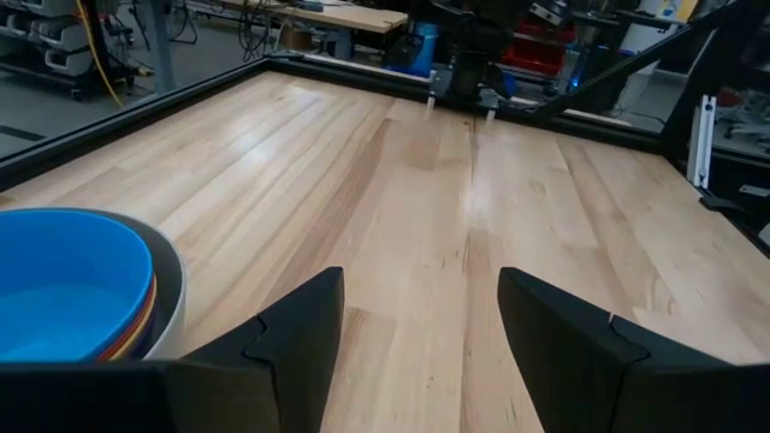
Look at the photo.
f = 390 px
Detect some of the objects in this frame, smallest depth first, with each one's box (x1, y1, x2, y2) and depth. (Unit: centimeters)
1. gray bowl: [77, 208, 186, 360]; 17.4 cm
2. blue plastic bowl: [0, 209, 153, 362]; 23.7 cm
3. wooden workbench: [0, 72, 770, 433]; 39.1 cm

